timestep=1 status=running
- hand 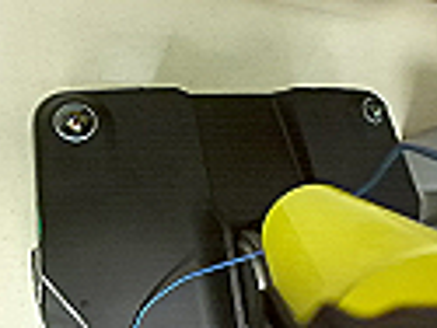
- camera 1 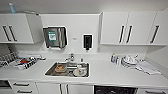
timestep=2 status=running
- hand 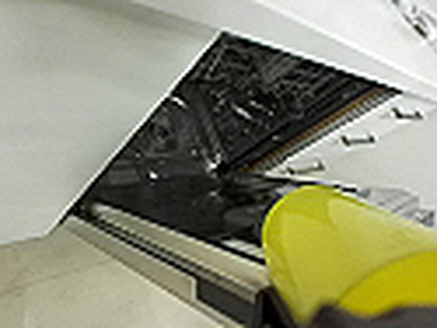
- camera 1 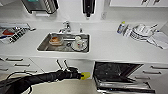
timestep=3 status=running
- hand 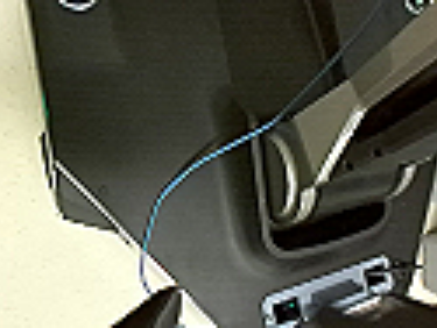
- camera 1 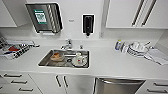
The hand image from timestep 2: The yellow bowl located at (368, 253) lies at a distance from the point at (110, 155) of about 21 in.
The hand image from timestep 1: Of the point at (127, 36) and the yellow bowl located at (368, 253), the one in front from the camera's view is the yellow bowl located at (368, 253).
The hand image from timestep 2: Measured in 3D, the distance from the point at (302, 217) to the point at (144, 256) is 15 in.
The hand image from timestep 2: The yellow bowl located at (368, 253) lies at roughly 4 in from the camera.
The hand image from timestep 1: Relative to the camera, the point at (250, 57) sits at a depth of 36 in.
